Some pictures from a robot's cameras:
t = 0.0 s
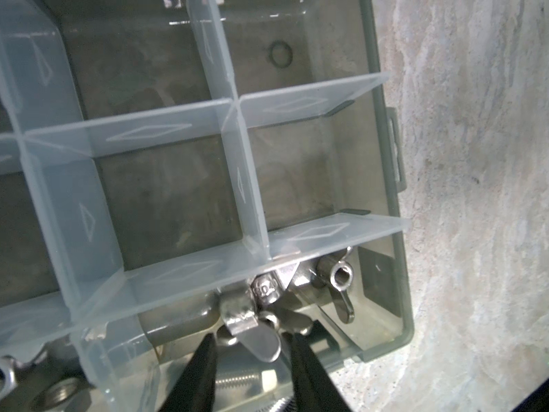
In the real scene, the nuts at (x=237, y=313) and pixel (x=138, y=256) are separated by 65 mm, point to point.
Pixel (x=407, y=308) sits 132 mm from the camera.
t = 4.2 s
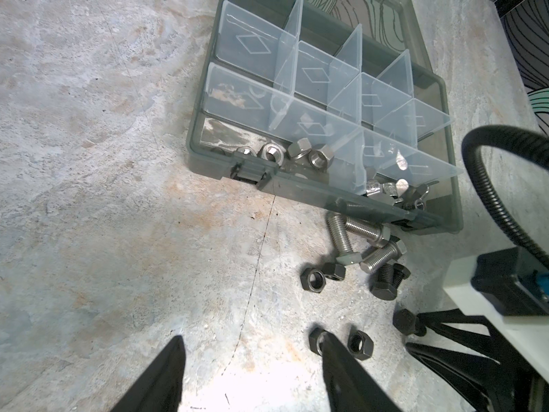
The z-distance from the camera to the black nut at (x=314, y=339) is 208 mm.
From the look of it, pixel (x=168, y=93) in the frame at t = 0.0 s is 129 mm from the camera.
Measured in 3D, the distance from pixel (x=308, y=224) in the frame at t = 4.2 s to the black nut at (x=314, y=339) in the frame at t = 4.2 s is 100 mm.
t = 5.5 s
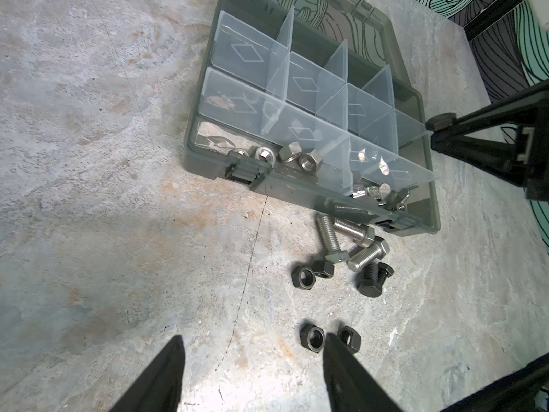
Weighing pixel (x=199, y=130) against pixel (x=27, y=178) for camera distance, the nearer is pixel (x=27, y=178).
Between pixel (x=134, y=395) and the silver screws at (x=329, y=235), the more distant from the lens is the silver screws at (x=329, y=235).
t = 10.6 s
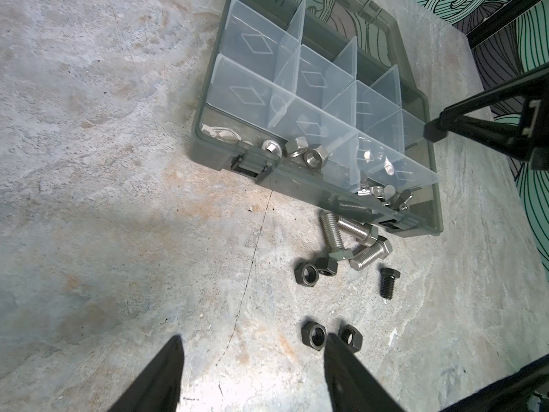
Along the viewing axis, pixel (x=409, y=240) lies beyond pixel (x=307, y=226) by 83 mm.
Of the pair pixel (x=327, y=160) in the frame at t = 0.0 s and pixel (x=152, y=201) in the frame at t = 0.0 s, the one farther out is pixel (x=327, y=160) in the frame at t = 0.0 s.
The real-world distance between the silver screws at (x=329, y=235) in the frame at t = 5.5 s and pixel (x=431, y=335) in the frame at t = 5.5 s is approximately 193 mm.
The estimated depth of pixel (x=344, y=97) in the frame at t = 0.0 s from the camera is 126 mm.
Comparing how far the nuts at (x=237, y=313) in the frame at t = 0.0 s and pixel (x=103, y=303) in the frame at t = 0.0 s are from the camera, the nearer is pixel (x=103, y=303) in the frame at t = 0.0 s.
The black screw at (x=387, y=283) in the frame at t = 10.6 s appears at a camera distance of 277 mm.
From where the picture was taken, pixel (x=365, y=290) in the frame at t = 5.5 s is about 260 mm away.
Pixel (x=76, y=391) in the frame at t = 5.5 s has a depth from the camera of 137 mm.
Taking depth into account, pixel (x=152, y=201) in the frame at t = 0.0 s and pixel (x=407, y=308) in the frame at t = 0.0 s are 154 mm apart.
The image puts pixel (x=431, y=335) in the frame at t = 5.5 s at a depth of 305 mm.
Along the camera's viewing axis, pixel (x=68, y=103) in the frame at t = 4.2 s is 177 mm out.
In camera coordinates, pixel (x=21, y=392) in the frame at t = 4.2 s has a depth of 127 mm.
